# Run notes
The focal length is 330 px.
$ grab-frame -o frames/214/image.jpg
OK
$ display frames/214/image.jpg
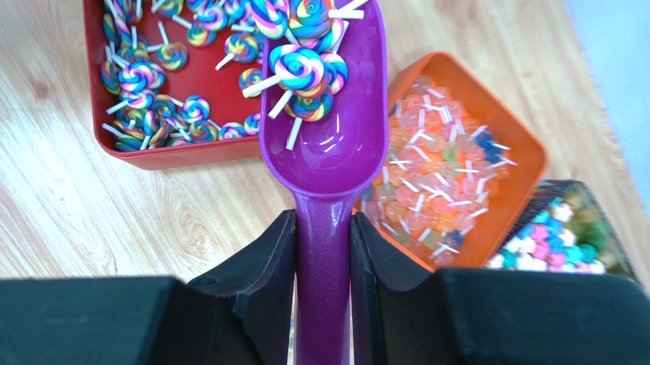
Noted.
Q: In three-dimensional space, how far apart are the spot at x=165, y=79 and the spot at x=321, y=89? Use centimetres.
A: 24.1
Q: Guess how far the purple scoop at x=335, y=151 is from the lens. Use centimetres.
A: 13.8
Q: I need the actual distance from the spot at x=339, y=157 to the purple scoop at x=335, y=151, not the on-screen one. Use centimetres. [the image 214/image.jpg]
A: 0.3
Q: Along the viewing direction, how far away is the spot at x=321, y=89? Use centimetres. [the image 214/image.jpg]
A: 12.6
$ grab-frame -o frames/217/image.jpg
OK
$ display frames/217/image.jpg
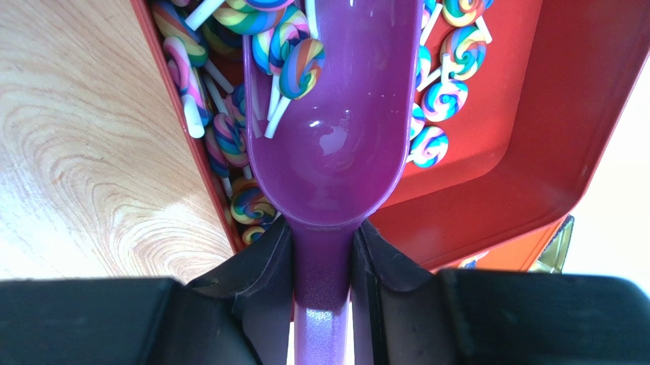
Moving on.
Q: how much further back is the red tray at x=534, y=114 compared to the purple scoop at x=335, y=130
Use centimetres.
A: 8.1
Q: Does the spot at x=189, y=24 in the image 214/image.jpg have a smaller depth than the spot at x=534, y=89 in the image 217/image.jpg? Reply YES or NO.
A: NO
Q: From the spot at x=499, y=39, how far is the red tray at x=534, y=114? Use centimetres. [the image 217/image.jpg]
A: 5.3
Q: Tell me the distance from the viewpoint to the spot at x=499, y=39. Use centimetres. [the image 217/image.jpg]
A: 17.6
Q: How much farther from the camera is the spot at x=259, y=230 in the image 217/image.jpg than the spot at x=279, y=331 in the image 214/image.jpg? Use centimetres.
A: 7.1
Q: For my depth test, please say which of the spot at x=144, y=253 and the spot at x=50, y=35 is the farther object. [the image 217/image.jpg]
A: spot at x=144, y=253
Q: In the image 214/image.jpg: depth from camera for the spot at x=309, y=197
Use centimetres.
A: 12.1
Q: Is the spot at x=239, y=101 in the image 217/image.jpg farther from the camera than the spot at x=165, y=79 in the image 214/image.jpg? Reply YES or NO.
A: NO
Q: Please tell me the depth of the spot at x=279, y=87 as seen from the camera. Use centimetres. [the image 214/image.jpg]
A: 13.0
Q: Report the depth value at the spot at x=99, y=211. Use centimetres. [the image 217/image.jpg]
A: 14.3
